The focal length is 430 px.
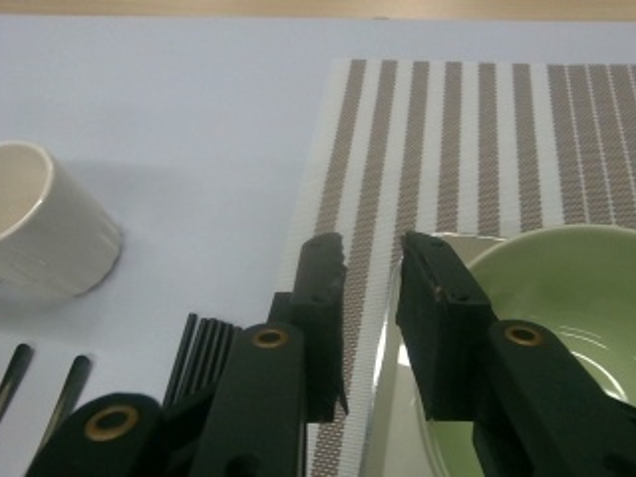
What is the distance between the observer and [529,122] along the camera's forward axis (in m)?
0.265

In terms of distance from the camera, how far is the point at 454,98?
284 millimetres

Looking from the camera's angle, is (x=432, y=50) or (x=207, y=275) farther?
(x=432, y=50)

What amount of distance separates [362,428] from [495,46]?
0.270 m

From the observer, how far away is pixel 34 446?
0.212 metres

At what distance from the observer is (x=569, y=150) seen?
0.824 ft

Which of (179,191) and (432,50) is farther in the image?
(432,50)

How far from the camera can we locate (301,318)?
0.077m

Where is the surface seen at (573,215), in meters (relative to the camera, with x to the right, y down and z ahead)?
(0.139, -0.012, 0.229)

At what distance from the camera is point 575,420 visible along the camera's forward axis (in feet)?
0.166

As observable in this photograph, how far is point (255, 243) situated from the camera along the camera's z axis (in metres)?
0.251

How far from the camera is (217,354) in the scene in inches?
8.60

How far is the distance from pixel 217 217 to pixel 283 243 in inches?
1.83

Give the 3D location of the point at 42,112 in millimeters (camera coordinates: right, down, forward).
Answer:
(-212, -97, 339)

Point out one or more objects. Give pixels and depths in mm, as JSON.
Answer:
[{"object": "glossy green ceramic bowl", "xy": [609, 289], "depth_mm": 165}, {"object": "brown-striped woven placemat", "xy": [509, 128], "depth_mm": 265}]

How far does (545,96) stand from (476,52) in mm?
61

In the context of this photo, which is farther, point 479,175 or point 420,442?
point 479,175
